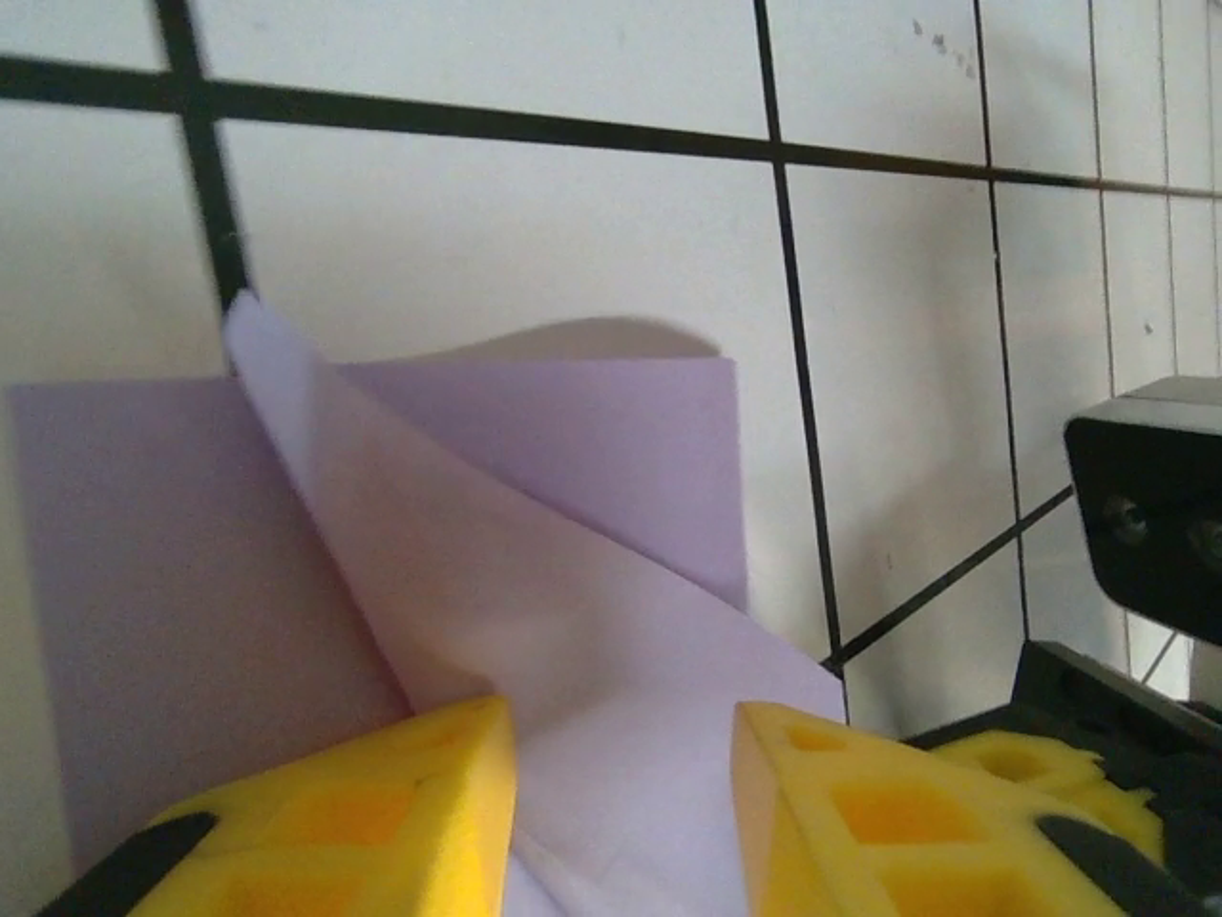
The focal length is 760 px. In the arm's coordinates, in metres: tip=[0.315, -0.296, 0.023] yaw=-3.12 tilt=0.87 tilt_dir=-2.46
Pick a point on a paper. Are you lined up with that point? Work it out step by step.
Paper: at (625, 736)
Going straight down, the gripper lands at: (544, 711)
Offset right in the picture ~ 0.015 m
Offset up in the picture ~ -0.007 m
Picture right, in the arm's axes = (cos(yaw), sin(yaw)) = (cos(-3.12), sin(-3.12)) = (-1.000, -0.022)
Picture up, in the arm's axes = (-sin(yaw), cos(yaw)) = (0.022, -1.000)
Move = offset right * picture right + offset up * picture up = 0.015 * (-1.000, -0.022) + (-0.007) * (0.022, -1.000) = (-0.015, 0.007) m
New position = tip + move = (0.315, -0.296) + (-0.015, 0.007) = (0.300, -0.289) m
Length of the move = sqrt((-0.015)**2 + 0.007**2) = 0.017 m
Lined up (within 0.02 m)? 0.017 < 0.02, so yes
